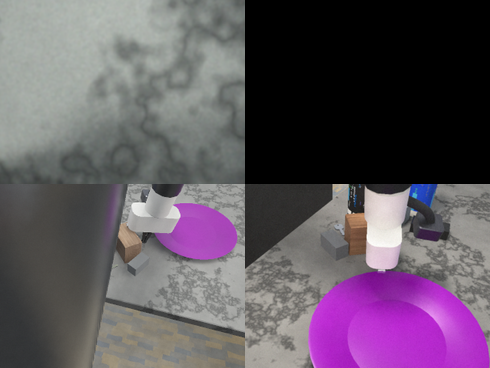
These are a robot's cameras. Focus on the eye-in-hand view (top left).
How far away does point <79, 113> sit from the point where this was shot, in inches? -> 4.1
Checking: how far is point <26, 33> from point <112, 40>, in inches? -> 1.2
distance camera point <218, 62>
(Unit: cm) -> 8.4
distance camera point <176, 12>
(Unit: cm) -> 8.9
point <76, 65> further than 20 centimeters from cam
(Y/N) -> N.
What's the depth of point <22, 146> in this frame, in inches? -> 4.5
